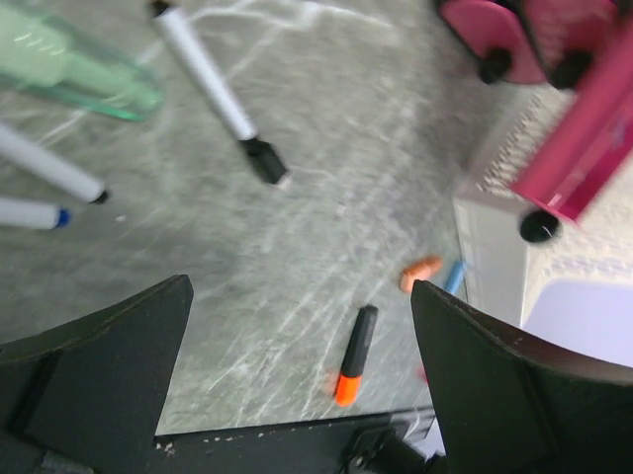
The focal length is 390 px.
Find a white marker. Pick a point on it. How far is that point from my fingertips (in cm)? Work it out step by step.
Where the fingertips would meet: pixel (299, 285), depth ≈ 14.9 cm
White marker: pixel (25, 153), depth ≈ 13.9 cm
Ahead = object depth − fingertip depth = 13.9 − 14.9 = -1.0 cm
Right of the fingertips ≈ -9.9 cm
Down from the fingertips ≈ -4.9 cm
Straight-line distance = √(ahead² + right² + down²) = √((-1.0)² + (-9.9)² + (-4.9)²) = 11.1 cm
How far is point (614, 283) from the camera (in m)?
0.704
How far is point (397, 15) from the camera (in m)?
0.268
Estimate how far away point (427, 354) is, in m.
0.126
